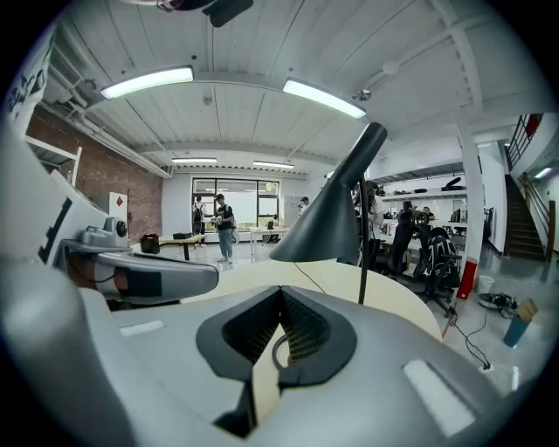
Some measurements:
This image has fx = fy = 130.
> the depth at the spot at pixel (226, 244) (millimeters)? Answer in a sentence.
Seen from the camera, the spot at pixel (226, 244) lies at a depth of 2439 millimeters.
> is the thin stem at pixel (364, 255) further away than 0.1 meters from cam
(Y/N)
Y
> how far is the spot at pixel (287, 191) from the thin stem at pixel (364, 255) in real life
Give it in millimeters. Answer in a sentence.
Measured in 3D, the distance from the thin stem at pixel (364, 255) to the spot at pixel (287, 191) is 4006 millimeters.
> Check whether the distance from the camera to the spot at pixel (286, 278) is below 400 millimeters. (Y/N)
N
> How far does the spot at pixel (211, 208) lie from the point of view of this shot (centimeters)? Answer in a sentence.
The spot at pixel (211, 208) is at a depth of 362.9 centimeters.
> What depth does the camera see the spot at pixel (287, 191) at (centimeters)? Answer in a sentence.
From the lens, the spot at pixel (287, 191) is about 405.9 centimeters away.
